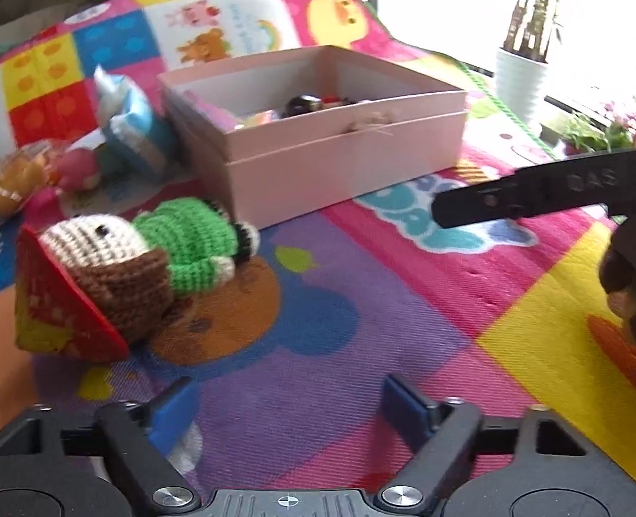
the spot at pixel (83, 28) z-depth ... 37 cm.
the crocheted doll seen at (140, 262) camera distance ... 15 cm.
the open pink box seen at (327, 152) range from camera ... 23 cm.
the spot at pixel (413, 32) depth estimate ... 231 cm.
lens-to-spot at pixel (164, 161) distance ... 28 cm.
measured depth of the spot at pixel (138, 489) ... 6 cm.
